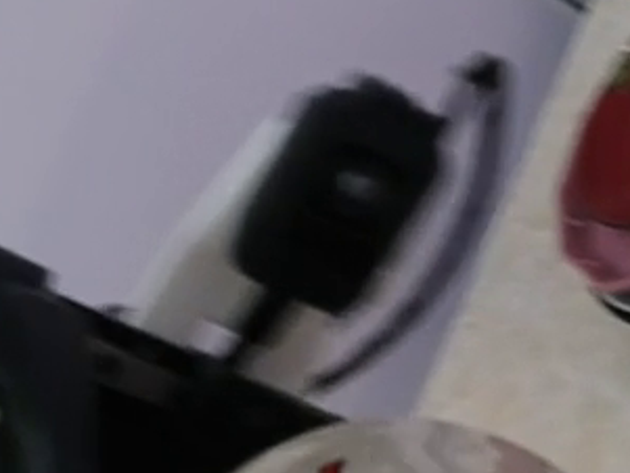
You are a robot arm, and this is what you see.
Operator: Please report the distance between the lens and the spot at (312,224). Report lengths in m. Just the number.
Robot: 0.243
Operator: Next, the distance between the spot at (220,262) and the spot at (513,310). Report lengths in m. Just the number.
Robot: 0.499
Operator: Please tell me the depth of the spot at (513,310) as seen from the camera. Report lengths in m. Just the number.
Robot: 0.728
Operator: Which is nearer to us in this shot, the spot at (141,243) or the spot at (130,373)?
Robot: spot at (130,373)
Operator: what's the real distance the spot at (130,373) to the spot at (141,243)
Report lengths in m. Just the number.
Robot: 0.508
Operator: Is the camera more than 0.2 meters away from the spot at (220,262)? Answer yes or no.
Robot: Yes
